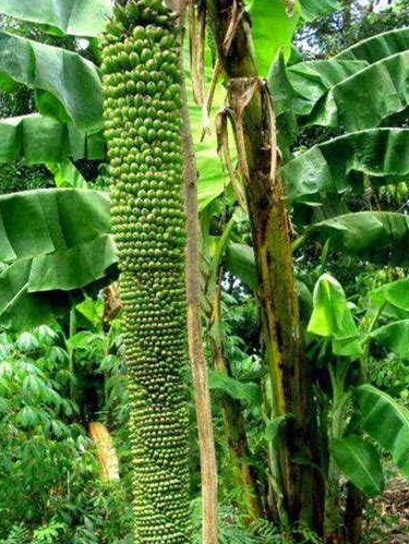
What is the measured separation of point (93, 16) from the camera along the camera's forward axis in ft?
11.9

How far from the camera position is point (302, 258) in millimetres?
9450

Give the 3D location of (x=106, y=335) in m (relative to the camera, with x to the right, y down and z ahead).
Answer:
(-0.93, 0.60, 6.82)

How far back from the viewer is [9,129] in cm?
420

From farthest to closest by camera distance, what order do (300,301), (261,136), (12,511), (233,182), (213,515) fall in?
(12,511) > (300,301) > (261,136) > (233,182) > (213,515)

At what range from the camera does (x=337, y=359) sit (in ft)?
13.6

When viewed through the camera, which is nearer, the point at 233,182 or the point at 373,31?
the point at 233,182

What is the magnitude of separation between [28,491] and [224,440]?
1.47 meters

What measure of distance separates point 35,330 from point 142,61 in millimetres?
3792

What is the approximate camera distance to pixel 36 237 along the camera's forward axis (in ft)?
13.1

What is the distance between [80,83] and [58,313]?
1554 mm

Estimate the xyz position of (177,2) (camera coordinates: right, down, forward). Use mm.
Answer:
(-91, -898, 2399)

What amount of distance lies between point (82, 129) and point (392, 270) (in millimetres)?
4346

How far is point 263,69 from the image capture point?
13.9 feet

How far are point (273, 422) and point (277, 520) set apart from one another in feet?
2.74

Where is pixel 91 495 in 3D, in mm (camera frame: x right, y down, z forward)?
(-880, 1735, 5562)

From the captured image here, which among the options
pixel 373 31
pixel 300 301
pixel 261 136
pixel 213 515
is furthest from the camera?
pixel 373 31

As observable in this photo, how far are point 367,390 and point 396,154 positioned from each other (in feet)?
4.49

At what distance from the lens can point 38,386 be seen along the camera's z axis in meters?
4.97

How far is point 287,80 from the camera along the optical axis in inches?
159

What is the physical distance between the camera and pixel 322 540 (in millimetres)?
4208

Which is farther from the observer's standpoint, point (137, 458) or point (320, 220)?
point (320, 220)

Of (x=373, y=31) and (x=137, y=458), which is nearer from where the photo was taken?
(x=137, y=458)
